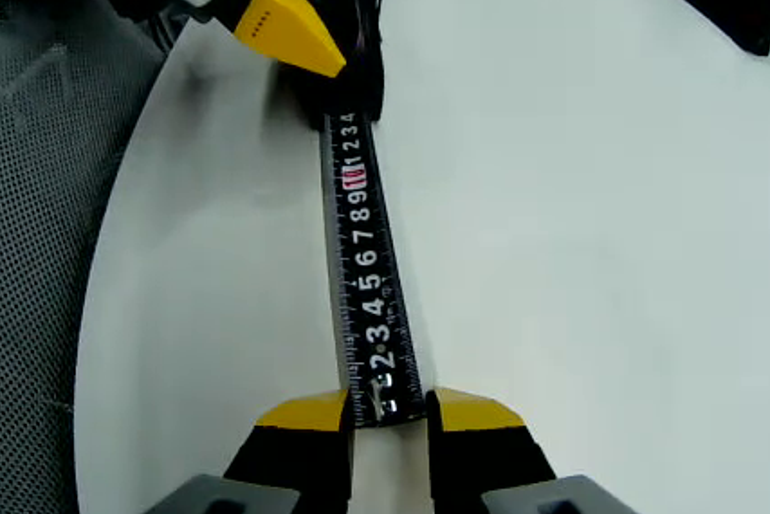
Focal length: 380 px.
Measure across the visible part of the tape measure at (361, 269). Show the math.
True size: about 2.4 cm
Endpoints: (332, 275), (396, 263)
Size in pixels = sqrt((396 - 332)^2 + (275 - 263)^2) = 65 px
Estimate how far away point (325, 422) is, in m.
0.084
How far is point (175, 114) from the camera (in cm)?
22.3
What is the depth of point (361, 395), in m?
0.111
